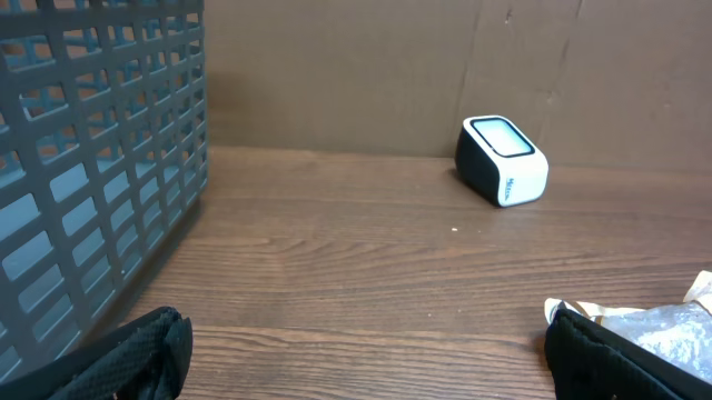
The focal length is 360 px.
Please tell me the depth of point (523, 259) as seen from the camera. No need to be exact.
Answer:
roughly 40cm
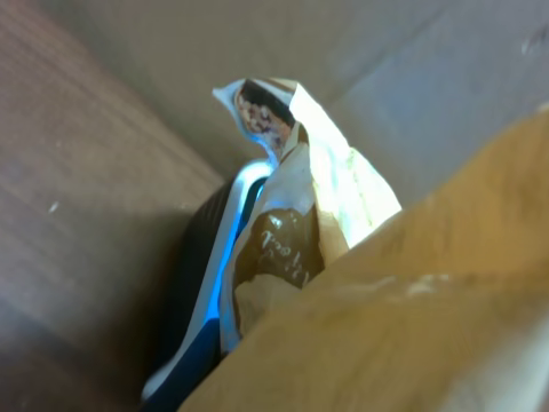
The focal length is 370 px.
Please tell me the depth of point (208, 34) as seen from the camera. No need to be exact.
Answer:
roughly 25cm
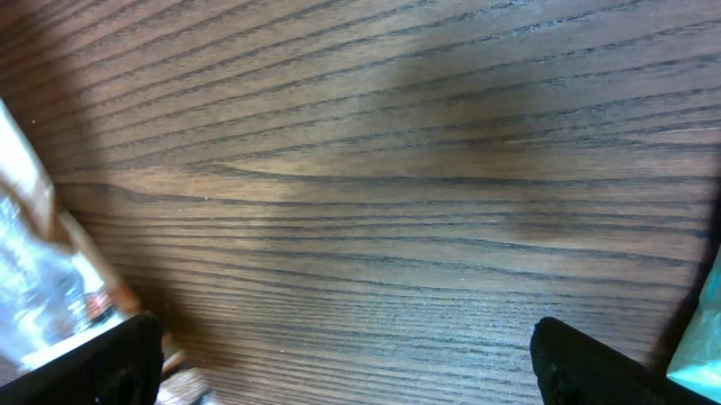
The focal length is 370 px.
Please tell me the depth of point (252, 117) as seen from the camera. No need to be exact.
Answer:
roughly 14cm
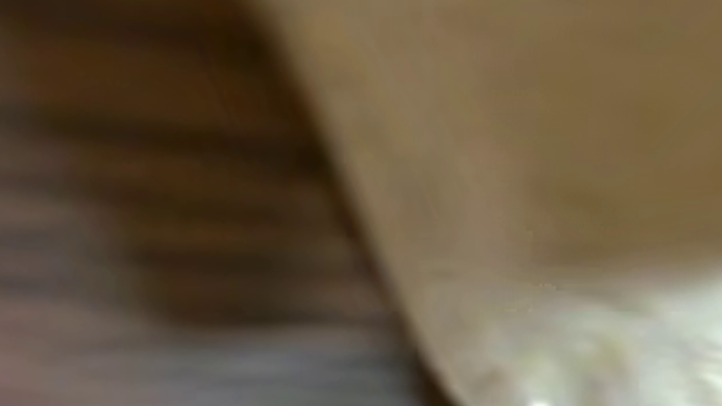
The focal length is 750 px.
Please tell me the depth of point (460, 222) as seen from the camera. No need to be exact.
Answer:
roughly 7cm
